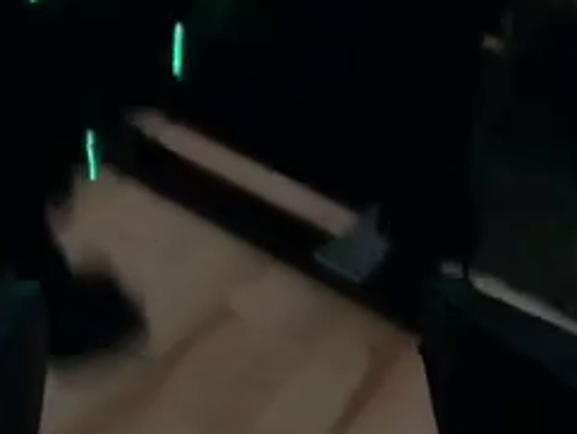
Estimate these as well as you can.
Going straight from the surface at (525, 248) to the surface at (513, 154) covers 33 cm.
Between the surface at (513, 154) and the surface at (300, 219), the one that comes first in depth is the surface at (300, 219).
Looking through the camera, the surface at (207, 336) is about 65 cm away.
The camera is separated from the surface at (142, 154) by 89 cm.
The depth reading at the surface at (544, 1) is 240 cm.
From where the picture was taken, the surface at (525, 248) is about 282 cm away.
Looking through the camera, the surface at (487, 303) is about 10 cm away.
